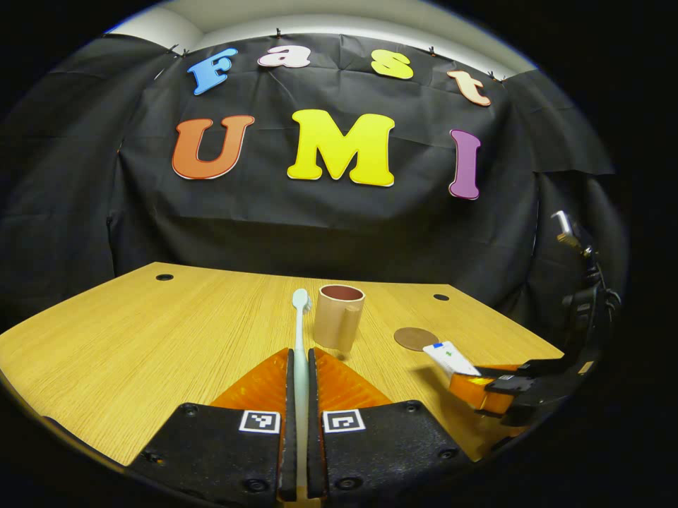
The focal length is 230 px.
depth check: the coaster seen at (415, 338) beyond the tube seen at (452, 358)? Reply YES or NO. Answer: YES.
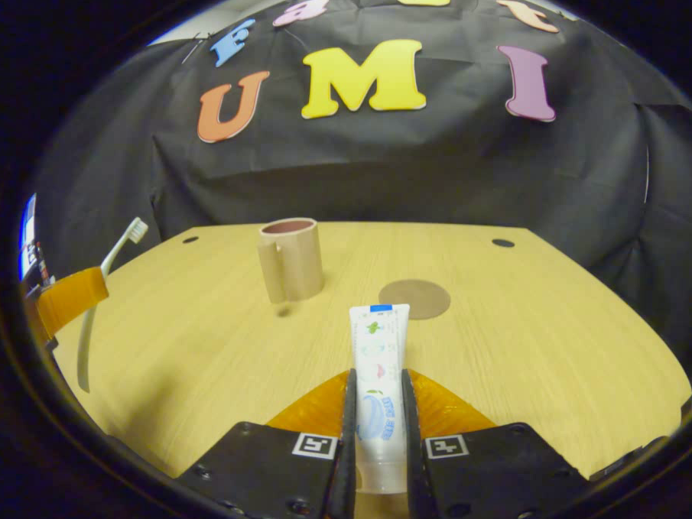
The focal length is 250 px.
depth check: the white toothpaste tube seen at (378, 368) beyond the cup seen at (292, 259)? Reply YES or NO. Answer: NO.
